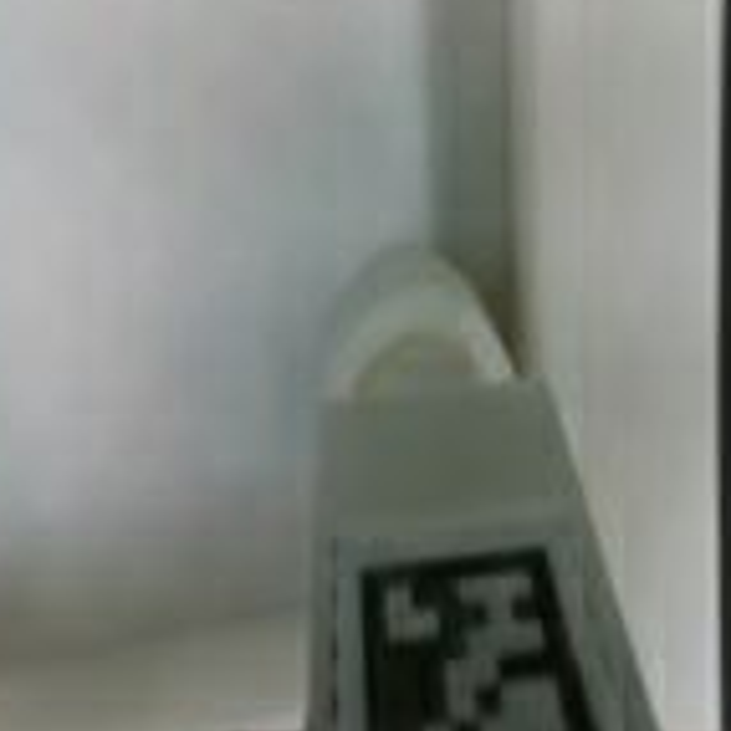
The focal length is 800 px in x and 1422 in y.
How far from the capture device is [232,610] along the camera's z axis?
5.80 inches

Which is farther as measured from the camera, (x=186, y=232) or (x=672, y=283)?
(x=186, y=232)

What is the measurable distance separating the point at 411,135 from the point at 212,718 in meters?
0.069

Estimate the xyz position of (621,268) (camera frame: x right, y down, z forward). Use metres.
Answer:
(0.038, -0.008, 0.117)

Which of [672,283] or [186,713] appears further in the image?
[186,713]

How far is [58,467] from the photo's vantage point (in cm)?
14.5

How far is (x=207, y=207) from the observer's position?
0.140 metres

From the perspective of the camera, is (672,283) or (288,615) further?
(288,615)

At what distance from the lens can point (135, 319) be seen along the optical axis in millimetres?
142

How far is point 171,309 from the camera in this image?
142mm

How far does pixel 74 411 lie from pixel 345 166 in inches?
2.06

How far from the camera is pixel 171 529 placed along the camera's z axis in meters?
0.146

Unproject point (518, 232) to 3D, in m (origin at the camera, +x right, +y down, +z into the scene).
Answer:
(0.027, -0.013, 0.138)

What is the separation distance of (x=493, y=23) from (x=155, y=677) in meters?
0.088

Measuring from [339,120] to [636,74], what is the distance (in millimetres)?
50

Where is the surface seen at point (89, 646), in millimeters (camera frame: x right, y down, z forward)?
(-49, 28, 148)

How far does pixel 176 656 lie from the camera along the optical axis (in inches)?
5.82

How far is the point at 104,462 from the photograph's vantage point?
0.145 meters

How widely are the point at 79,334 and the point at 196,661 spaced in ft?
0.125

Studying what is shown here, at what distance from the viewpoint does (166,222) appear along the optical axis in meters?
0.141

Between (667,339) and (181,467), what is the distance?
83mm
